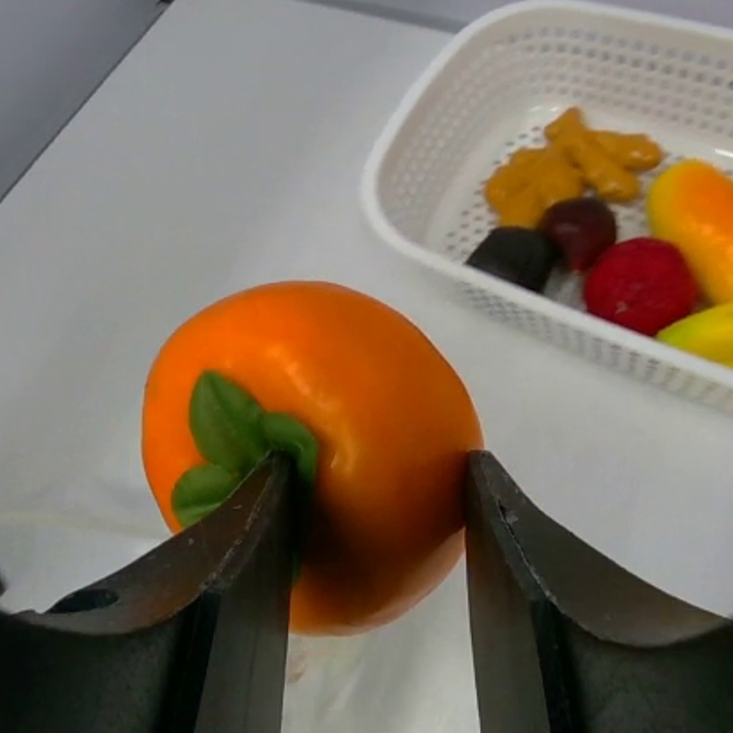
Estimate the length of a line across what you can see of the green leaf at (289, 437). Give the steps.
Real size ≈ 1.5 cm
Edges: (266, 413), (316, 466)
Apparent size = sqrt((316 - 266)^2 + (466 - 413)^2) = 73 px
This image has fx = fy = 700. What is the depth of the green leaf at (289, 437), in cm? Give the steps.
Depth = focal length * real size / apparent size = 700 * 1.5 / 73 = 14.4 cm
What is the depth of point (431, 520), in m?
0.140
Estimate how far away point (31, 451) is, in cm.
52.3
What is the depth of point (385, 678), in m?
0.406
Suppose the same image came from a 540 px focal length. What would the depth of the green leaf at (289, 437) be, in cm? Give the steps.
Depth = focal length * real size / apparent size = 540 * 1.5 / 73 = 11.1 cm
